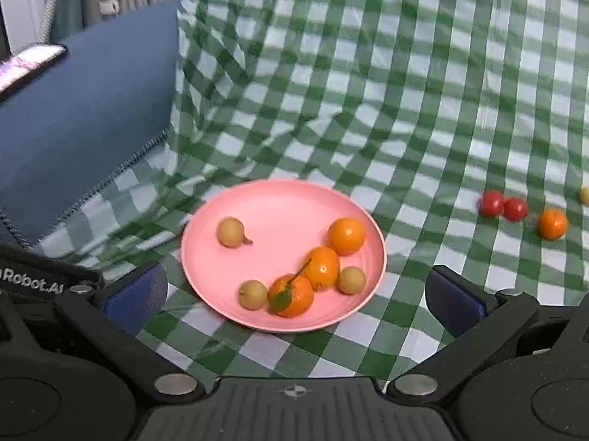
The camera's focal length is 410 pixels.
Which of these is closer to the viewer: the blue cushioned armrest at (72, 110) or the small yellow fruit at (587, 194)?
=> the blue cushioned armrest
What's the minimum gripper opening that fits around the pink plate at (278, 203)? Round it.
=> 20 centimetres
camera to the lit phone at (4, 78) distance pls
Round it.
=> 35 centimetres
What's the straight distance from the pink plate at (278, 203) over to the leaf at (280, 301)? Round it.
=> 15 centimetres
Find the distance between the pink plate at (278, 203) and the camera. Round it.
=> 46 centimetres
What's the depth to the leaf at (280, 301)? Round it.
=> 33 centimetres
